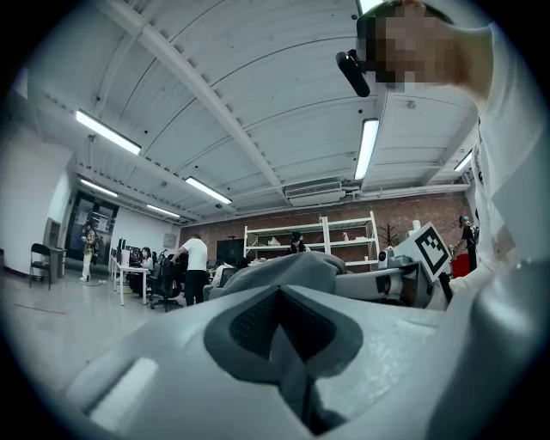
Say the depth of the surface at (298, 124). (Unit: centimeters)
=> 157.9 centimeters.
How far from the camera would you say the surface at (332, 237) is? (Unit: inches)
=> 120.4 inches.
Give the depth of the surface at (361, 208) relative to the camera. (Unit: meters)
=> 2.961 meters.
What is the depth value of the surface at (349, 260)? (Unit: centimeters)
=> 274.1 centimeters.
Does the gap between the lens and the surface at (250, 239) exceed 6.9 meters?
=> No.
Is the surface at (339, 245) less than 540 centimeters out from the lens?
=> Yes.
